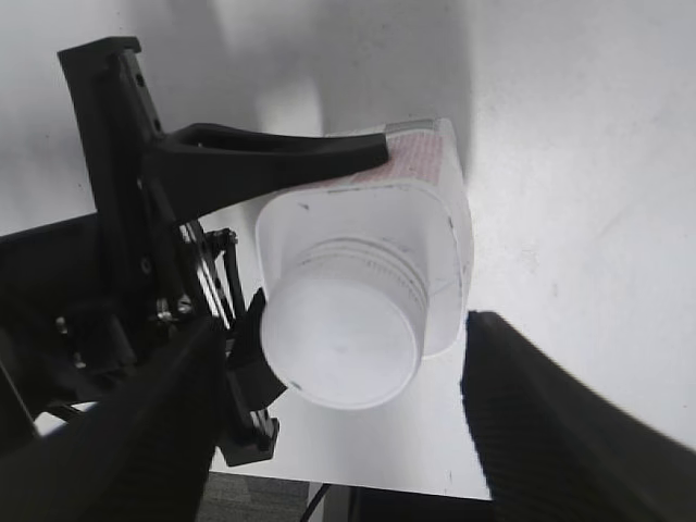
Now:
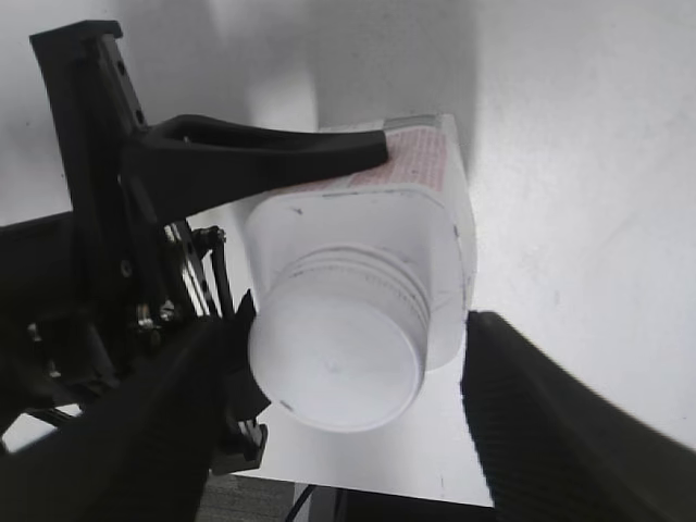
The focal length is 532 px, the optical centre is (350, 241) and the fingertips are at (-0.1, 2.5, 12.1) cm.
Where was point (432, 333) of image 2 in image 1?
[430, 316]
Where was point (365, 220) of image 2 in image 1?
[367, 213]
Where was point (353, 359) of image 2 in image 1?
[357, 338]
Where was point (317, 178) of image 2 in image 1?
[322, 178]
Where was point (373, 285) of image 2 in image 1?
[374, 270]
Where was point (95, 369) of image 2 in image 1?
[118, 359]
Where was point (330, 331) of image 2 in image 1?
[335, 313]
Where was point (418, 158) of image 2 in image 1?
[415, 157]
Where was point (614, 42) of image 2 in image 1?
[604, 42]
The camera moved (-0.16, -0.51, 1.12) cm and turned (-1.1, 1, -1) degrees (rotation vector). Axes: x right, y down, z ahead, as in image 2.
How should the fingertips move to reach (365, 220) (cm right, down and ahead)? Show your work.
Same point in image 1: (367, 213)
Lens distortion: small
With the camera's turn undone = (367, 213) rotated by (1.1, -1, 1) degrees = (358, 203)
Parallax in y = 203 - 220 = -17 px
Pixels from centre = 203 - 241 = -38 px
Depth = (focal length * move down - pixels from centre * move ahead) / parallax = (532 * (-0.51) - (-38) * 1.12) / (-17) = (-271.32 - (-42.56)) / (-17) = -228.76 / (-17) = 13.5 cm
Right of the camera = (x - centre x) * depth / focal length = (365 - 350) * 13.5 / 532 = 0.4 cm
Down from the camera = (y - centre y) * depth / focal length = (220 - 241) * 13.5 / 532 = -0.5 cm
From the fingertips = (right, down, depth) - fingertips = (0.4, -0.5, 13.5) - (-0.1, 2.5, 12.1) = (0.5, -3.0, 1.4) cm
Between the fingers? no
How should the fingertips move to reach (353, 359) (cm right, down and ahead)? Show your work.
Same point in image 1: (357, 338)
Lens distortion: small
With the camera's turn undone = (357, 338) rotated by (1.1, -1, 1) degrees = (346, 328)
Parallax in y = 328 - 359 = -31 px
Pixels from centre = 328 - 241 = 87 px
Depth = (focal length * move down - pixels from centre * move ahead) / parallax = (532 * (-0.51) - 87 * 1.12) / (-31) = (-271.32 - 97.44) / (-31) = -368.76 / (-31) = 11.9 cm
Right of the camera = (x - centre x) * depth / focal length = (353 - 350) * 11.9 / 532 = 0.1 cm
Down from the camera = (y - centre y) * depth / focal length = (359 - 241) * 11.9 / 532 = 2.6 cm
From the fingertips = (right, down, depth) - fingertips = (0.1, 2.6, 11.9) - (-0.1, 2.5, 12.1) = (0.2, 0.1, -0.2) cm
Between the fingers? yes
